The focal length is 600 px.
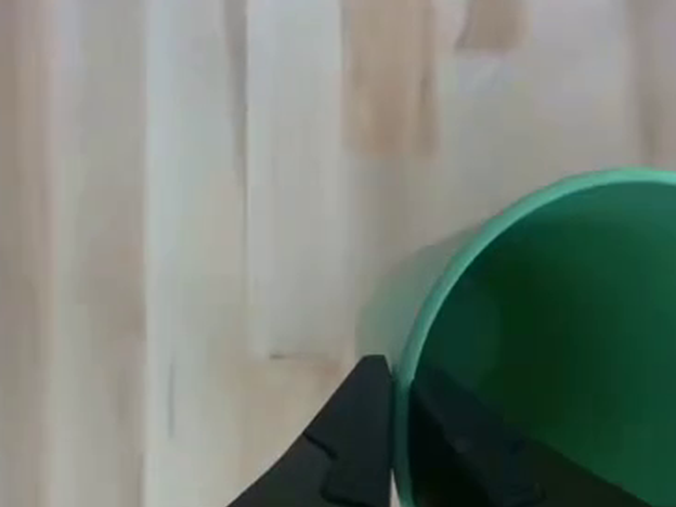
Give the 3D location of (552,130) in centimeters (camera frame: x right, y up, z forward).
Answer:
(9.8, 5.6, 27.6)

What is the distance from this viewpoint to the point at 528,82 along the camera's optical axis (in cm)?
27.8

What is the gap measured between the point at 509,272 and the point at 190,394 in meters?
0.154

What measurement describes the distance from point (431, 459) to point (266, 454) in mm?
193

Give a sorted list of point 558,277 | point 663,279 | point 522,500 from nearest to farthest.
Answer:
1. point 522,500
2. point 663,279
3. point 558,277

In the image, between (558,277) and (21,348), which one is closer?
(558,277)

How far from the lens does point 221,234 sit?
0.885 ft

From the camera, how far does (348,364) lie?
266mm

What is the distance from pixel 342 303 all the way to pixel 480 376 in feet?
0.295

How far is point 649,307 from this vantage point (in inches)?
5.56

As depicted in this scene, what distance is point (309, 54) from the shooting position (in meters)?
0.277

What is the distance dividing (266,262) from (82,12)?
140 mm

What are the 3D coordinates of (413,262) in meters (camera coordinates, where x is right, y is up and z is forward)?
(0.034, -0.004, 0.270)

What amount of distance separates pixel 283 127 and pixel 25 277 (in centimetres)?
13.1

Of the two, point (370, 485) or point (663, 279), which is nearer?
point (370, 485)

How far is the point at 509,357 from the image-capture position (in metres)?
0.187

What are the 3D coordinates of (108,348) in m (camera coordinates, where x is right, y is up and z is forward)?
(-0.100, -0.042, 0.265)

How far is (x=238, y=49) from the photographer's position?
277 mm

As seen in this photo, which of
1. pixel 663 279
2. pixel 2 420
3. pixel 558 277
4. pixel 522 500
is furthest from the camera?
pixel 2 420

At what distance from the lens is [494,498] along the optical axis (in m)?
0.061

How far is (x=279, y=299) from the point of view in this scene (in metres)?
0.268

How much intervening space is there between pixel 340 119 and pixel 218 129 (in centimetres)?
5.5

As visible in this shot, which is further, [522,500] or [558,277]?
[558,277]
